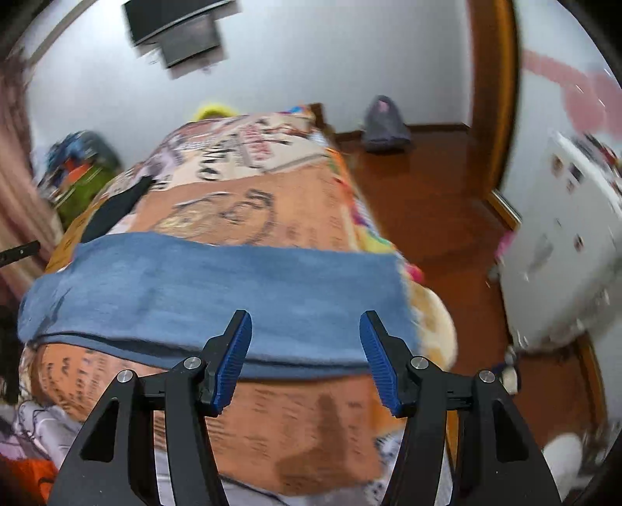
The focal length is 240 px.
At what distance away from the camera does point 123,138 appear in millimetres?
1307

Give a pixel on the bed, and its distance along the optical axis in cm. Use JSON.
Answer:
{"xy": [248, 202], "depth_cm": 41.8}

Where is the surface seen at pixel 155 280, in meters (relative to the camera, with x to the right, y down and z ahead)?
(-0.172, 0.025, 0.238)

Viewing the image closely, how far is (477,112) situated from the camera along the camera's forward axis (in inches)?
52.45

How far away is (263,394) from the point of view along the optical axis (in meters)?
0.186

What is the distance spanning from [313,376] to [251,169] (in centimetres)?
43.6

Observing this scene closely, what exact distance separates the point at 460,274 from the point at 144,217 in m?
1.051

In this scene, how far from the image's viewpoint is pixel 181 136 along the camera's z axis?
0.769 m

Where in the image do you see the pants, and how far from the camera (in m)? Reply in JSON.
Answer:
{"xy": [217, 296], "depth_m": 0.243}

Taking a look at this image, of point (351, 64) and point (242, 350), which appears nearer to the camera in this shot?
point (242, 350)

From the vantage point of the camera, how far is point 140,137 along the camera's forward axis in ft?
4.464

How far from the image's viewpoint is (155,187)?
488 mm

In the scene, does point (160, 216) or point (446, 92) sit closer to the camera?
point (160, 216)

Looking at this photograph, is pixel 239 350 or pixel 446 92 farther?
pixel 446 92

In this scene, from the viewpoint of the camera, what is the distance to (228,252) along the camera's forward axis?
0.939 feet

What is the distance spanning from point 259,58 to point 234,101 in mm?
358

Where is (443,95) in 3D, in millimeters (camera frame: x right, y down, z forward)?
(1179, -1376, 1417)

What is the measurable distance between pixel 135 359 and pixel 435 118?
91.78 inches

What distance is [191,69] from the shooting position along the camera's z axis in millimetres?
1103
